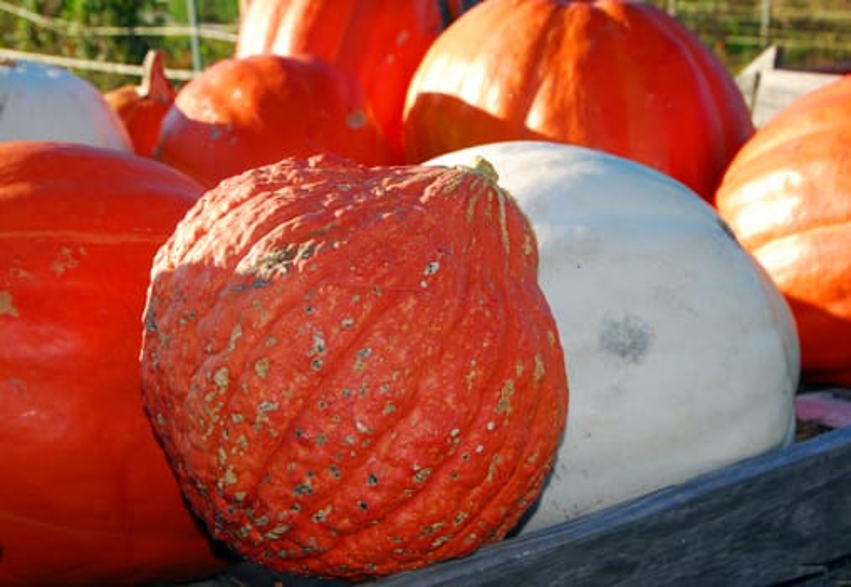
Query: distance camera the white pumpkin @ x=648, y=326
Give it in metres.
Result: 1.33
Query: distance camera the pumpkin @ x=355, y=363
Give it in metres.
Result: 1.13
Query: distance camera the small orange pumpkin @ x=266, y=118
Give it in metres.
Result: 1.79
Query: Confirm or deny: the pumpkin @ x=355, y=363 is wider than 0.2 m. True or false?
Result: true
